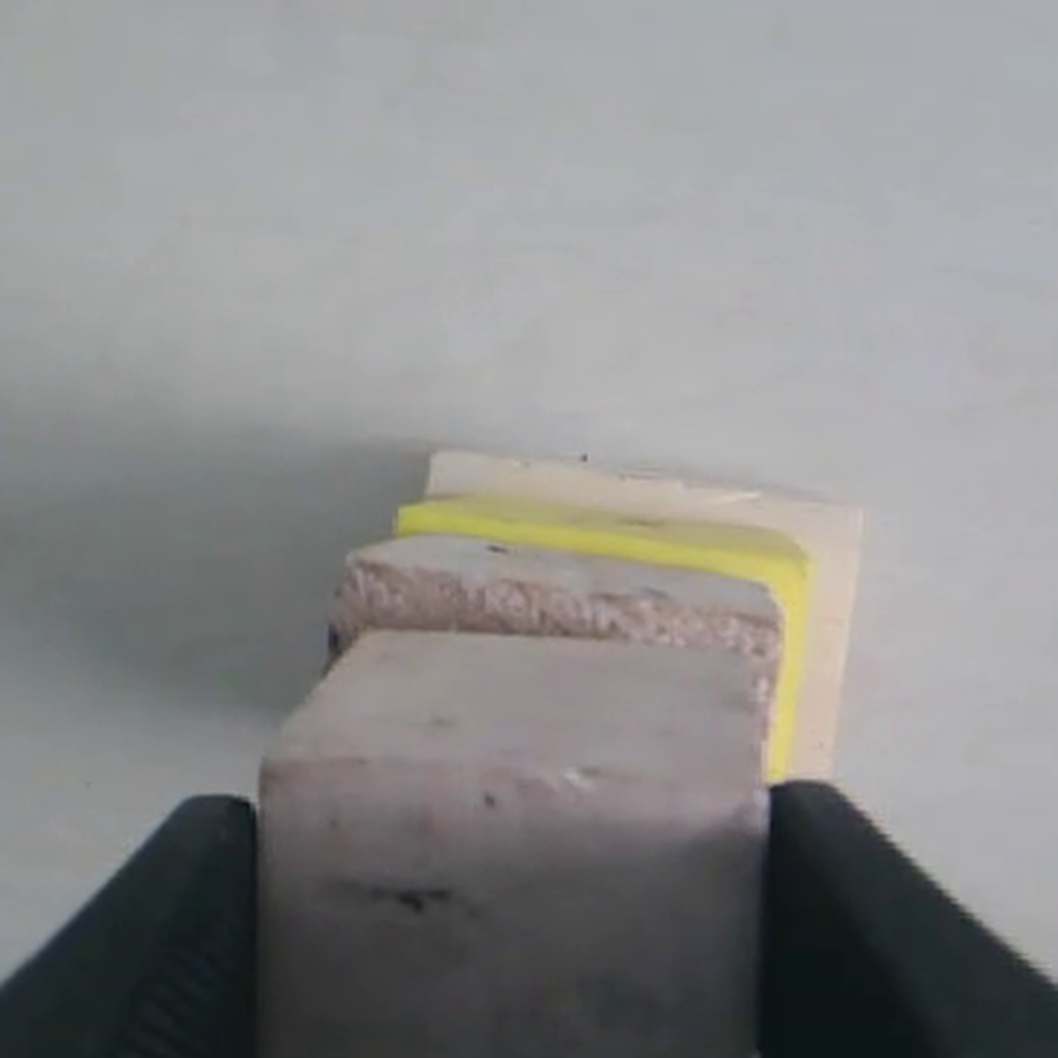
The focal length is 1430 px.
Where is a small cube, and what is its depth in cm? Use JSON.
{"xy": [515, 824], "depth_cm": 10.7}
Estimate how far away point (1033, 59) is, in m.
0.32
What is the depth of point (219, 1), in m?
0.36
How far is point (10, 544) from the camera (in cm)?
37.6
